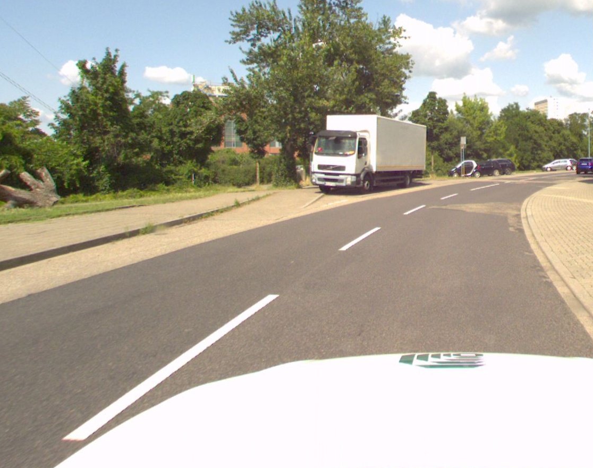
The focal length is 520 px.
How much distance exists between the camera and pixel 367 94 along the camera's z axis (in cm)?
2880

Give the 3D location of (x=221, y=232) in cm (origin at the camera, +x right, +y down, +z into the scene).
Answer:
(-145, -7, 1197)

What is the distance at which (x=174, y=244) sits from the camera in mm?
10469

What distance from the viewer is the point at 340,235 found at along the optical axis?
10961 millimetres

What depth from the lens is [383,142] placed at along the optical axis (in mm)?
23696

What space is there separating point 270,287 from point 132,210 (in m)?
10.8

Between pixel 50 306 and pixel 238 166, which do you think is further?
pixel 238 166

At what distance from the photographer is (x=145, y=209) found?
54.6 feet

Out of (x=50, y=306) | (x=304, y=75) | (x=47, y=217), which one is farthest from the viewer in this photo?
(x=304, y=75)

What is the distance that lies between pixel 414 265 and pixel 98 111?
30.5 meters

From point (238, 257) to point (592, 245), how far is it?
6.09 m

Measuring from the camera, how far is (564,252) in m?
8.03

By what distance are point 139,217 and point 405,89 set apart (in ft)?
64.3

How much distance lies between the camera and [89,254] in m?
9.80

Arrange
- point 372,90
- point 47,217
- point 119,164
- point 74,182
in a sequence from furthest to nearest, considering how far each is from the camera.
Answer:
point 119,164 > point 74,182 > point 372,90 > point 47,217

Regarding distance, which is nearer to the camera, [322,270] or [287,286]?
[287,286]

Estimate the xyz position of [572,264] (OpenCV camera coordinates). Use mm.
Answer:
(4116, 529, 7118)

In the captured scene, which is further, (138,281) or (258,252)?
(258,252)

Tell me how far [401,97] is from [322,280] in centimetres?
2384

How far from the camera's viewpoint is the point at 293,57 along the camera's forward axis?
2359 cm

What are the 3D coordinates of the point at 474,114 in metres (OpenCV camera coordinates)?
(22.83, -15.01, 62.41)

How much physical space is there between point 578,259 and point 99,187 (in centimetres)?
3297

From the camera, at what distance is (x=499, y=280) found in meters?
6.40
